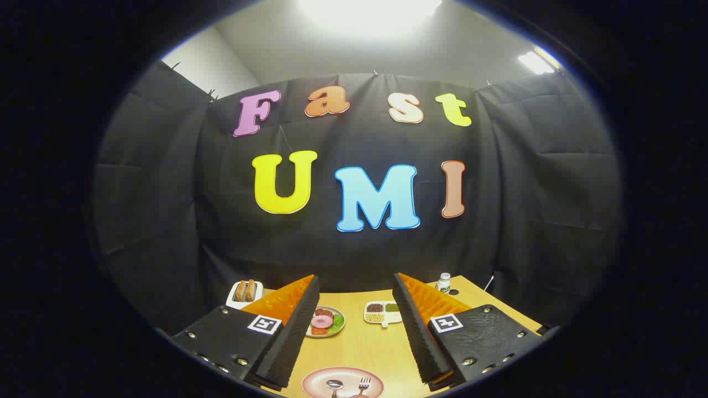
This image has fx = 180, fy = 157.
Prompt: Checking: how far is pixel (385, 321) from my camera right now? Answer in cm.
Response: Roughly 53.4 centimeters.

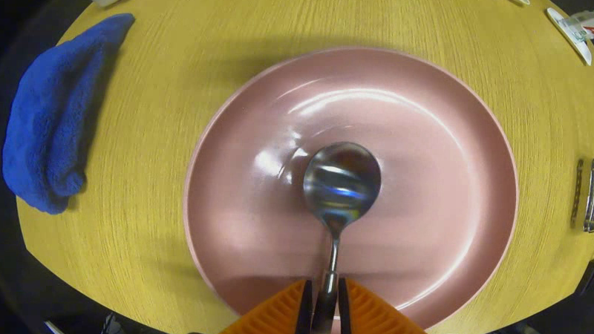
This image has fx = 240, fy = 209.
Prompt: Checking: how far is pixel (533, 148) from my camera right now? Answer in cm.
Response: Roughly 14.3 centimeters.

